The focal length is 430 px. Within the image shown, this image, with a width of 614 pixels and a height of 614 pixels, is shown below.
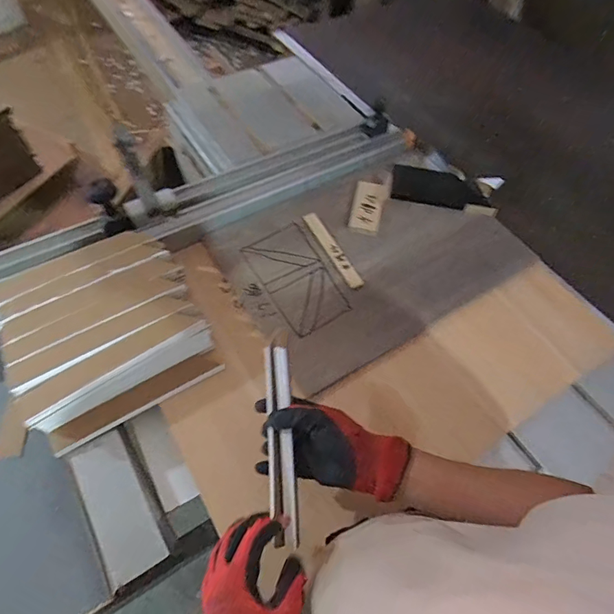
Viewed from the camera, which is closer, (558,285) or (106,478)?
(106,478)

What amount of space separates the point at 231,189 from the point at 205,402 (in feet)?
1.268

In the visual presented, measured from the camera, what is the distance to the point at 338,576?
1.236 feet

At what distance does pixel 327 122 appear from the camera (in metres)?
1.181

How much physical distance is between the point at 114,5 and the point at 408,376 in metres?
1.591

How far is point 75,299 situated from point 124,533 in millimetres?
323

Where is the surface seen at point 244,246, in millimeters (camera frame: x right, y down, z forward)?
(-114, -109, 774)

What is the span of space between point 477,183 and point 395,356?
48.5 cm

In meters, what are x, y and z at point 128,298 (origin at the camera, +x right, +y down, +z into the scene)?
(-0.259, -0.012, 0.618)

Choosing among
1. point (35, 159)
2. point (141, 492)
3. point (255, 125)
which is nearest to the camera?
point (141, 492)

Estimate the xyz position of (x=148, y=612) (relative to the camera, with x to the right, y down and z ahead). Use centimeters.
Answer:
(-42.2, 81.3, 113.2)

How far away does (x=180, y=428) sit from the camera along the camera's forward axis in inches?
24.07

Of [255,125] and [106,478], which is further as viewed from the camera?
[255,125]

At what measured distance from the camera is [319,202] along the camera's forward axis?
0.794m

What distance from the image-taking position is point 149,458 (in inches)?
23.92

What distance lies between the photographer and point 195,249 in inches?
29.47

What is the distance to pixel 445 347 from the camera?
67.5cm

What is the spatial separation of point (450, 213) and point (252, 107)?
2.218ft

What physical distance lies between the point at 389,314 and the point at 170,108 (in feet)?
2.533

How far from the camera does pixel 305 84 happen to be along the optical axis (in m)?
1.109

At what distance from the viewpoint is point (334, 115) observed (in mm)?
1137

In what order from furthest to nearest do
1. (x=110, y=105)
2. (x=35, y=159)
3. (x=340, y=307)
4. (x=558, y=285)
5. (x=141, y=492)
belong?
1. (x=110, y=105)
2. (x=35, y=159)
3. (x=558, y=285)
4. (x=340, y=307)
5. (x=141, y=492)
